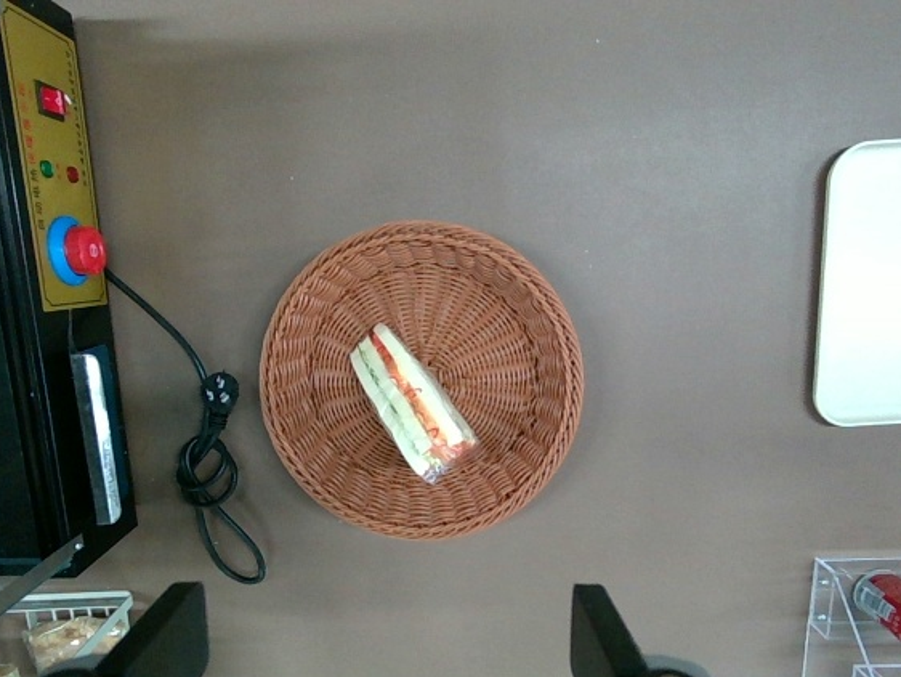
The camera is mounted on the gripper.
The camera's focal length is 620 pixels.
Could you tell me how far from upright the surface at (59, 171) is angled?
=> 4°.
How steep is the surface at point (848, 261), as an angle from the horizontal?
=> 1°.
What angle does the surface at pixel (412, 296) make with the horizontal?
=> 3°.
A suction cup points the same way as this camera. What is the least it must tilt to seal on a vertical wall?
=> 83°.
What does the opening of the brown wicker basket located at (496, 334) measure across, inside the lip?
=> 27.4 cm.
